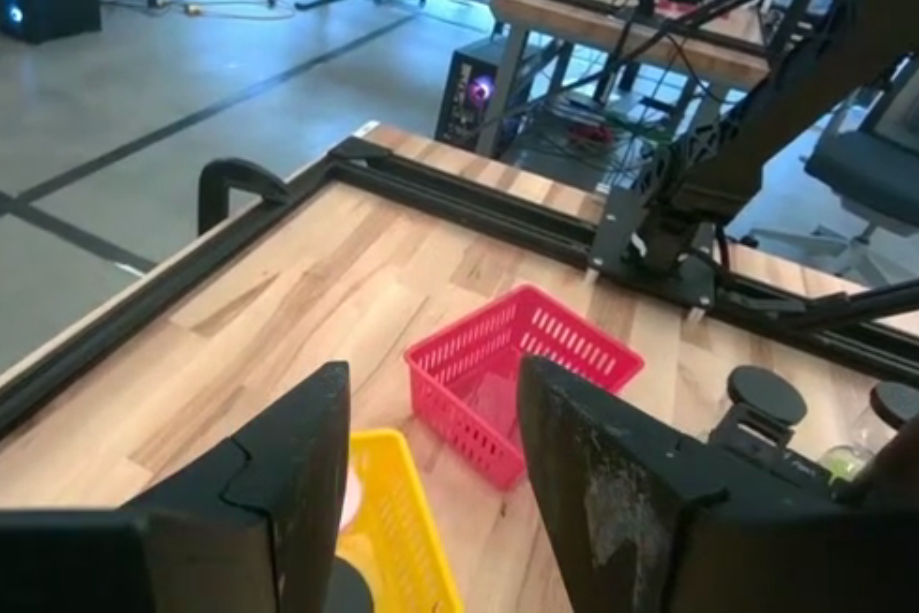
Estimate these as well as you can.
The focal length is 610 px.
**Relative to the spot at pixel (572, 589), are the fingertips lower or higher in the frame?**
Higher

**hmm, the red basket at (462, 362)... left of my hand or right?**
Right

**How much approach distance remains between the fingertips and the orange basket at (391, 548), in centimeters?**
18.1 centimeters

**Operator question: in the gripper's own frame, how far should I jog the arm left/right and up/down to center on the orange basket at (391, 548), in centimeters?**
0.7 centimeters to the left; 21.0 centimeters down

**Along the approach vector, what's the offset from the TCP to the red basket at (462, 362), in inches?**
13.0 inches

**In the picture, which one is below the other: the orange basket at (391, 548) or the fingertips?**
The orange basket at (391, 548)

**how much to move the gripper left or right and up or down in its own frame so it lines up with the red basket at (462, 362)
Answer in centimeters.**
4.9 centimeters to the right; 16.6 centimeters down

